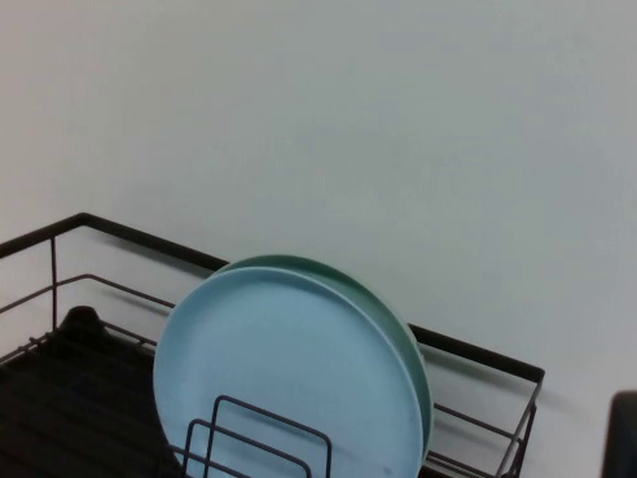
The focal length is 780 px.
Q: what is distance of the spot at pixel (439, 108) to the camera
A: Approximately 0.497m.
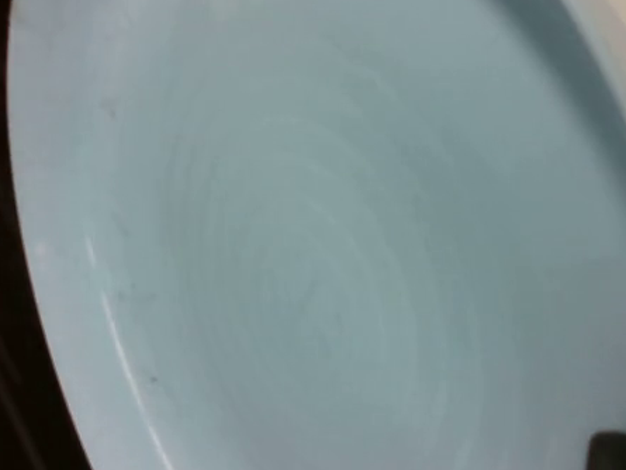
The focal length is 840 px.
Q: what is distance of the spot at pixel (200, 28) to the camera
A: Approximately 0.163m.
